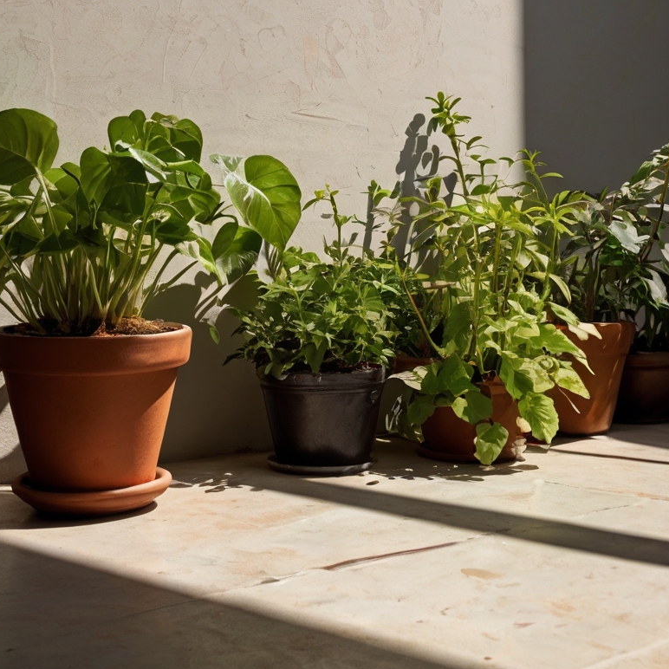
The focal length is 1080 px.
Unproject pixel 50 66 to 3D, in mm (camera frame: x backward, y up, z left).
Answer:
(-2669, 670, 709)

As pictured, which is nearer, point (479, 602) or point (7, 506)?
point (479, 602)

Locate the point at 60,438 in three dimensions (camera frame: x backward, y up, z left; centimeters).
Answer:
(-230, -22, 59)

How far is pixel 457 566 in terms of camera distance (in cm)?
197

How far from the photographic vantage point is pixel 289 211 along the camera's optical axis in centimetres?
259

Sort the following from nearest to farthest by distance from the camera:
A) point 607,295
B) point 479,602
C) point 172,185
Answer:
point 479,602 < point 172,185 < point 607,295

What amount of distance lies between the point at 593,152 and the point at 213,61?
1.72 metres

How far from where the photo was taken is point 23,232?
7.47 ft

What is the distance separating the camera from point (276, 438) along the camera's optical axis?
2.86 m

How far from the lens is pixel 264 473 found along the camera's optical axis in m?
2.83

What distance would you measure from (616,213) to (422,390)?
1010 mm

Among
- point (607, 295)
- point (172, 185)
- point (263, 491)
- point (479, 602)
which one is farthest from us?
point (607, 295)

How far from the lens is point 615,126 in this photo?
416 centimetres

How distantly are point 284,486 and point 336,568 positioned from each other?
28.3 inches

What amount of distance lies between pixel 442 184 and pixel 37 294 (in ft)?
5.09

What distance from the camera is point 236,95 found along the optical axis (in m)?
3.01

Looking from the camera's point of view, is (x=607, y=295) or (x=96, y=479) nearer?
(x=96, y=479)

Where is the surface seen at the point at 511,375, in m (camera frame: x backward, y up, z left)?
(-2.77, -0.11, -0.45)

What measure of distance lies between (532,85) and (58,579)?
2.63m

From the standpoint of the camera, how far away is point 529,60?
3826 millimetres

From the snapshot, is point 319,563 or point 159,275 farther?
point 159,275

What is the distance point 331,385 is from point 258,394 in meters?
0.49

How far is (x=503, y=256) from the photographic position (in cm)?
316
